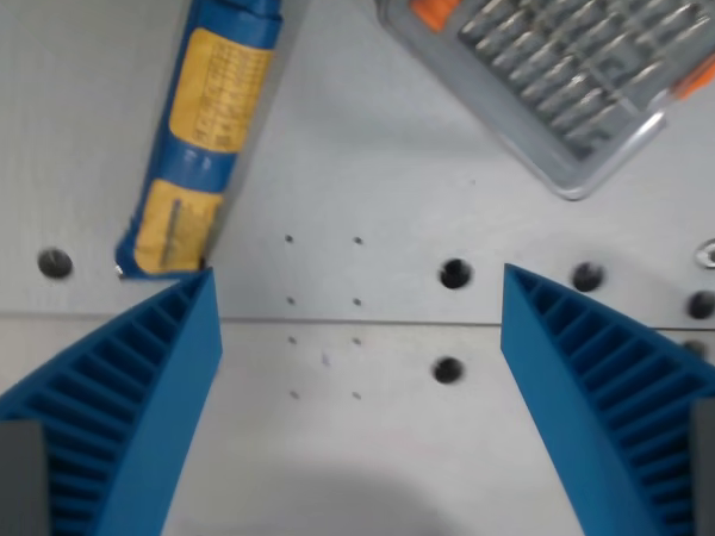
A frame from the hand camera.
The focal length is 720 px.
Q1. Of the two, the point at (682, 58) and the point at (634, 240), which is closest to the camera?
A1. point at (682, 58)

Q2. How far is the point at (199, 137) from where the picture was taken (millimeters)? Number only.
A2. 323

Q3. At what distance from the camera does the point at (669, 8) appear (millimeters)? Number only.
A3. 314

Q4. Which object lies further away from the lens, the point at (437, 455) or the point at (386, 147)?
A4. point at (437, 455)

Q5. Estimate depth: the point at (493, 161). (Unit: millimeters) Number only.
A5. 359

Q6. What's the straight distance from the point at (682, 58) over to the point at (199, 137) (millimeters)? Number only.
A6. 217

